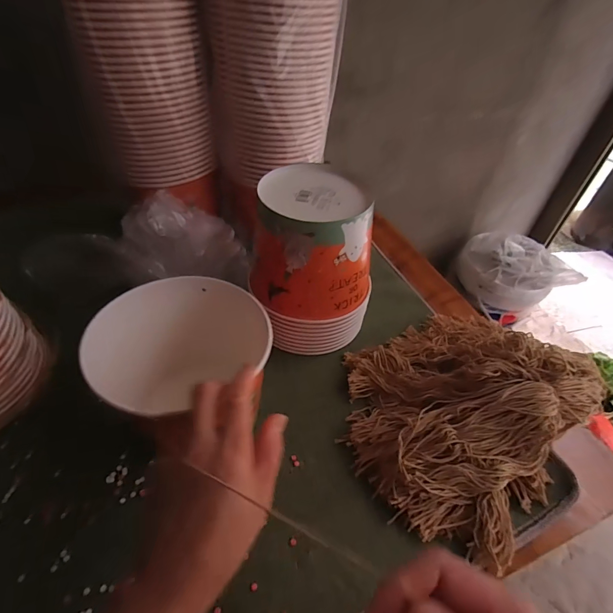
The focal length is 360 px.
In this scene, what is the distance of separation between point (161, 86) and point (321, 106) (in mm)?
203

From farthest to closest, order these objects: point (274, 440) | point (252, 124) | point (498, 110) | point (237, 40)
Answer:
point (498, 110), point (252, 124), point (237, 40), point (274, 440)

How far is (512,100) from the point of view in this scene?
101.8cm

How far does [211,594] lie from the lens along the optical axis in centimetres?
21.2

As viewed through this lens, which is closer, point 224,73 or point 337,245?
point 337,245

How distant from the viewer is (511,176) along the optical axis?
1.216 metres

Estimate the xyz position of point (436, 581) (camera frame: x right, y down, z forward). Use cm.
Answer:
(6.2, 13.1, 17.1)

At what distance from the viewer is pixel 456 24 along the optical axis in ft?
2.823

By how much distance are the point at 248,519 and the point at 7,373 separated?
329mm

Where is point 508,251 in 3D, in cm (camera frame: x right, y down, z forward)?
(63.5, -17.2, 112.9)

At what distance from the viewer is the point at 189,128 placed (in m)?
0.482

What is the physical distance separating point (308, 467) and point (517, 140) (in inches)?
47.77

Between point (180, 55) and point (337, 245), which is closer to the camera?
point (337, 245)

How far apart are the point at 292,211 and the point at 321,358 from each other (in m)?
0.204

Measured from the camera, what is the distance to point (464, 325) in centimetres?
50.0

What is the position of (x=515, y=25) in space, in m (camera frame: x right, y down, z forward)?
(0.512, -0.687, 0.880)

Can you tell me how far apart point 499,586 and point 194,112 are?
1.805 feet

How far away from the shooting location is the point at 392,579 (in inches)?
6.77

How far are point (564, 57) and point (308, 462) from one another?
1231mm

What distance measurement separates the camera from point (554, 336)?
1.527 meters

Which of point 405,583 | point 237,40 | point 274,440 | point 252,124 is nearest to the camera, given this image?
point 405,583

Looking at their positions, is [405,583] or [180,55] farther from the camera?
[180,55]

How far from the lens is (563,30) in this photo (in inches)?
36.01
